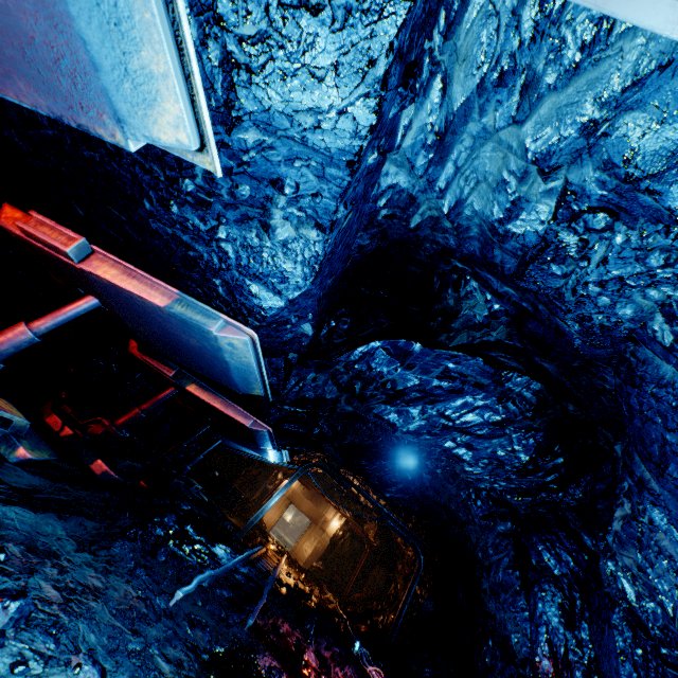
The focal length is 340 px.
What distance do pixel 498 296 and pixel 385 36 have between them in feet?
10.4

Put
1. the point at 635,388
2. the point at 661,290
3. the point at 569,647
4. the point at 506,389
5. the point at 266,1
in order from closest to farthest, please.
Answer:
the point at 266,1 < the point at 661,290 < the point at 635,388 < the point at 506,389 < the point at 569,647

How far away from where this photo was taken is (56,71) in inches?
55.4

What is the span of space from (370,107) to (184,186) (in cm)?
127

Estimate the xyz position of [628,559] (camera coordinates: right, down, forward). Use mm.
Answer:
(2612, 1992, 3057)

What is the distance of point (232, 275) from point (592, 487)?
17.8ft

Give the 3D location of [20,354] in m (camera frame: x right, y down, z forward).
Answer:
(-5.74, 0.28, 6.11)

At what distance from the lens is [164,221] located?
8.43 ft

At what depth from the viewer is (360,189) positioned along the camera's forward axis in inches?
94.3

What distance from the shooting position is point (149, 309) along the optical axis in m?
3.36

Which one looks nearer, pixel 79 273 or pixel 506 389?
pixel 79 273

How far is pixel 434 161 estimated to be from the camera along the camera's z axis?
2557 mm

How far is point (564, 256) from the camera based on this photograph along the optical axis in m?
2.71

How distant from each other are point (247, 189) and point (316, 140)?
62 centimetres

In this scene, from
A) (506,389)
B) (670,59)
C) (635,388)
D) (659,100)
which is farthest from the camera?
(506,389)

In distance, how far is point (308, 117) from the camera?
4.95 ft

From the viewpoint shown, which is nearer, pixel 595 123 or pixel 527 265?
pixel 595 123

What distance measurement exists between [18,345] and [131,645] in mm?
3115

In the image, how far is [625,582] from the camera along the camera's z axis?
3.17 meters

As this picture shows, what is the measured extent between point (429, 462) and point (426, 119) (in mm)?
7574

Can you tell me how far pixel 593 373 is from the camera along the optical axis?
11.9 ft

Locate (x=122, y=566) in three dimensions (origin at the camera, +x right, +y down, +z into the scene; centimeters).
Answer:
(-218, 228, 341)

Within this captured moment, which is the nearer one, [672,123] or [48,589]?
[672,123]
